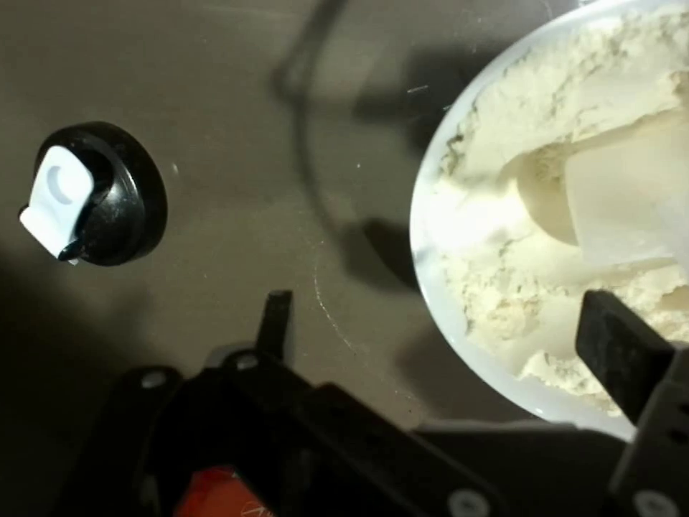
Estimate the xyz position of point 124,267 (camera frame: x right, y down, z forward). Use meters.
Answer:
(-0.161, 0.007, 0.385)

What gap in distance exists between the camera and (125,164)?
32.5 centimetres

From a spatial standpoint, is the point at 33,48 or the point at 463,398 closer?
the point at 463,398

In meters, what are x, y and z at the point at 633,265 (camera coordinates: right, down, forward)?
(0.111, 0.003, 0.202)

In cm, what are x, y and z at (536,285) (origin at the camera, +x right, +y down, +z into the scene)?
(8.1, 1.1, 22.1)

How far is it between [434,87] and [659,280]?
13.3 cm

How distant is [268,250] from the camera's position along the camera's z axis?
13.06 inches

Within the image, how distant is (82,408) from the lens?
457 mm

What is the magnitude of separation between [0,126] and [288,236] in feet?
0.793

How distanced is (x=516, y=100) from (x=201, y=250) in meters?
0.234

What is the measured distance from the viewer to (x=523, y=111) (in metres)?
0.188

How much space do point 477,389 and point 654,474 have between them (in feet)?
0.787

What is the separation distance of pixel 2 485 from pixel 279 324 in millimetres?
437

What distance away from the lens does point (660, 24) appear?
160mm

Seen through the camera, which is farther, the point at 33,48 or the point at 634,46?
the point at 33,48

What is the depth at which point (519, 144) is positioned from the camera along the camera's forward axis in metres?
0.192

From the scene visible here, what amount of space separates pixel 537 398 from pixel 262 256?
18.8cm

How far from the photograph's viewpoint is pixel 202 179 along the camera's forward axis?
0.333m

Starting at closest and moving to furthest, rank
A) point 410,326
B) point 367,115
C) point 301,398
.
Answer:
point 301,398 < point 367,115 < point 410,326

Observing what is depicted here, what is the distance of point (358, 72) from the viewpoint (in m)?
0.272

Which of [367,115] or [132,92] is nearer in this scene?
[367,115]

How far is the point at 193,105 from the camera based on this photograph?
31.6 centimetres

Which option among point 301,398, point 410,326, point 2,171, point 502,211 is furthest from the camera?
point 2,171
